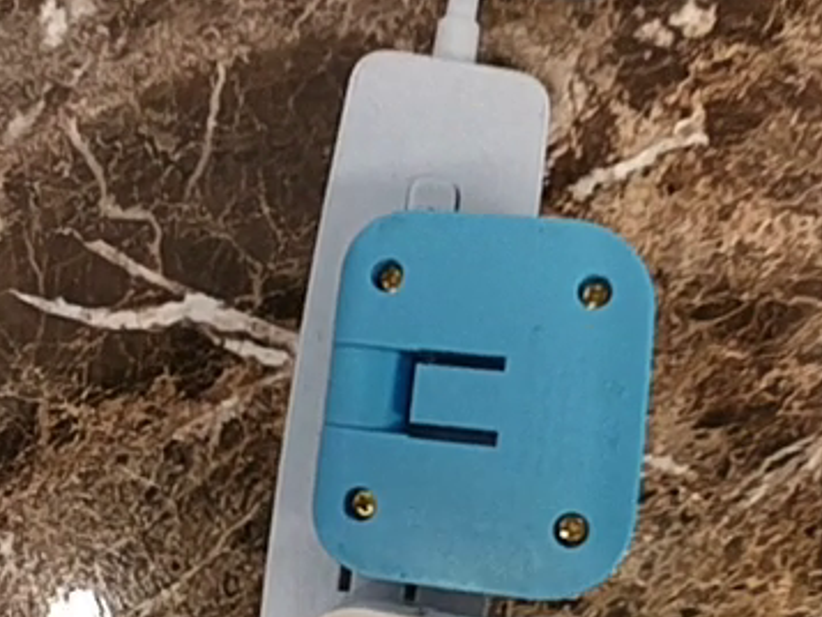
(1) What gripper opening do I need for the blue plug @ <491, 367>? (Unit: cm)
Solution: I'd say 5.4 centimetres.
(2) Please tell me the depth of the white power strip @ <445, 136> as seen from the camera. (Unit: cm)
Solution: Close to 16.0 centimetres.
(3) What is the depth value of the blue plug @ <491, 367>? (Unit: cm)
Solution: Roughly 13.5 centimetres from the viewpoint.
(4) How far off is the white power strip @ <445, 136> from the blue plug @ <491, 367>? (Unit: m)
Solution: That's roughly 0.054 metres.
